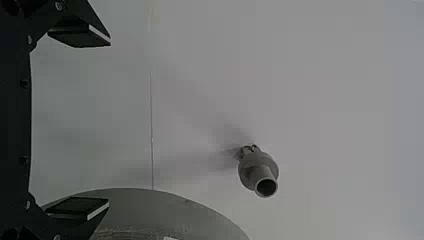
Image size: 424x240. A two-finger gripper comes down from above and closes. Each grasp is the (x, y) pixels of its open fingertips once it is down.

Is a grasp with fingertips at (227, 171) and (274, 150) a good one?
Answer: No

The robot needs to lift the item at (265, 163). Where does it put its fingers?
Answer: [[235, 186], [280, 164]]

